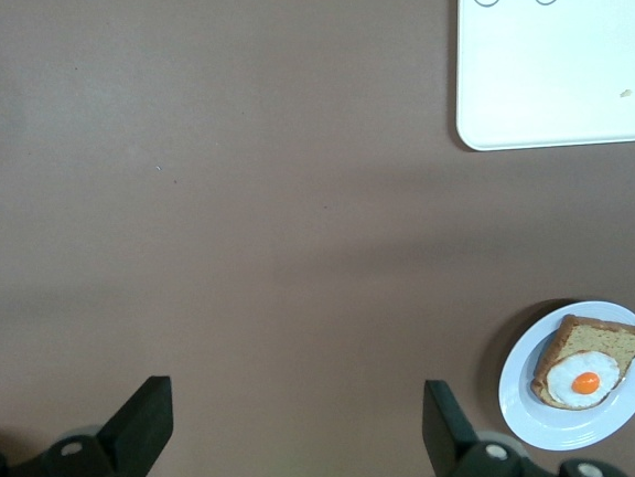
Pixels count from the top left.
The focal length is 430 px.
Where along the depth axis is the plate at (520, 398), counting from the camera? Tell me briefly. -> The camera is 56.0 cm from the plate at (520, 398).
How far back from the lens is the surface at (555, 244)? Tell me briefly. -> I'd estimate 54.0 cm.
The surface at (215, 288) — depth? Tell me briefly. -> Looks like 51.0 cm.
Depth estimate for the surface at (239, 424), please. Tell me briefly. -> 55.4 cm from the camera.
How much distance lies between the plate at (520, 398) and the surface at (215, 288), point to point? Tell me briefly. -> It's about 42.4 cm.
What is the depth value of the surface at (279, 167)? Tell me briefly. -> The camera is 48.5 cm from the surface at (279, 167).
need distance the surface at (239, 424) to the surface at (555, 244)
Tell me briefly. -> Close to 46.9 cm.
